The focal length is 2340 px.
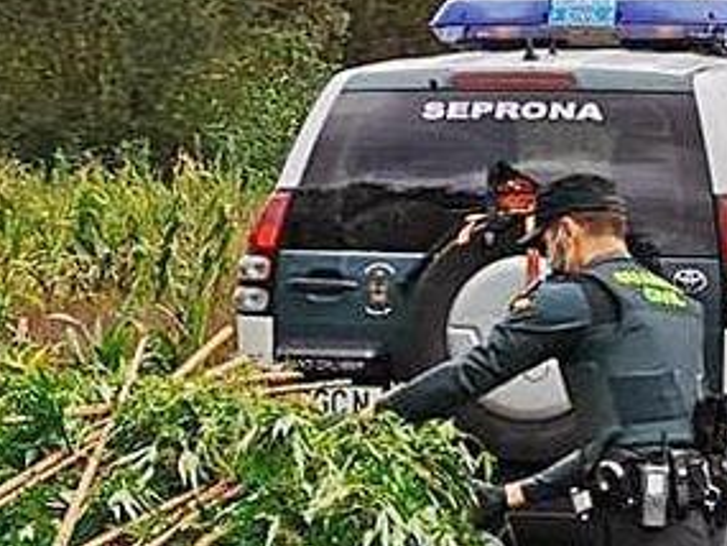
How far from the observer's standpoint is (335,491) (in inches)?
178

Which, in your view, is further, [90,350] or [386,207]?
[386,207]

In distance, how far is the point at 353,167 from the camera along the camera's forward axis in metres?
7.34

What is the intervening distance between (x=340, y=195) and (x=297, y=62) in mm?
21592

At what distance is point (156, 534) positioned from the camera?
14.8ft

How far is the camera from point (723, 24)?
8.25m

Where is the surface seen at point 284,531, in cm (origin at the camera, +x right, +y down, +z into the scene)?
(-15, 50, 449)

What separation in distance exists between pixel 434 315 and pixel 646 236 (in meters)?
0.68

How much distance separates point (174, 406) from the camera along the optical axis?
4791 millimetres

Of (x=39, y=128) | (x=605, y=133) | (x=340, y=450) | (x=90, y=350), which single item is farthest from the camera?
(x=39, y=128)

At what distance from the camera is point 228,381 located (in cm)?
508

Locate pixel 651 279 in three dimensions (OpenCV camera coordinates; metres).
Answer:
(0.65, 0.01, 5.29)

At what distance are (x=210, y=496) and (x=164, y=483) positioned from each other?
12cm

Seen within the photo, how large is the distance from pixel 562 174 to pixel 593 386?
1.89m

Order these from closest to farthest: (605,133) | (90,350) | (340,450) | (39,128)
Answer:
(340,450) → (90,350) → (605,133) → (39,128)

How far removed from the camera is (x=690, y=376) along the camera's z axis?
531 centimetres

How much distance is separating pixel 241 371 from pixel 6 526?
86cm

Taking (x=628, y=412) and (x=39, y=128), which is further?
(x=39, y=128)

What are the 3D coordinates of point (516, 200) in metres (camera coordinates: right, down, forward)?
(0.45, -0.21, 6.87)

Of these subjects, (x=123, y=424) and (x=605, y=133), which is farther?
(x=605, y=133)

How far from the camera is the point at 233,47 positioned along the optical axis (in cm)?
2647

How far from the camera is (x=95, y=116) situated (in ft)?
83.3

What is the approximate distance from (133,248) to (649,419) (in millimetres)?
7705
